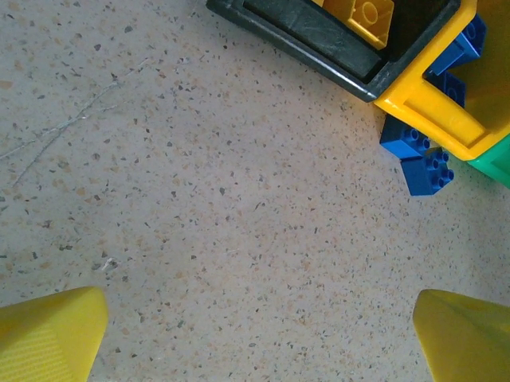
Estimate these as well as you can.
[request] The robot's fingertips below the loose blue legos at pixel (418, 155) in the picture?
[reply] yes
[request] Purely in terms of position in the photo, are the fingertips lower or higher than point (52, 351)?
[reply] higher
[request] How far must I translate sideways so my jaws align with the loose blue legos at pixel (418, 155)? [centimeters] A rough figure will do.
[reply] 13 to the right
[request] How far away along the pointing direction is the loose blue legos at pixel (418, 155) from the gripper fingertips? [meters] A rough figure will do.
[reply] 0.16
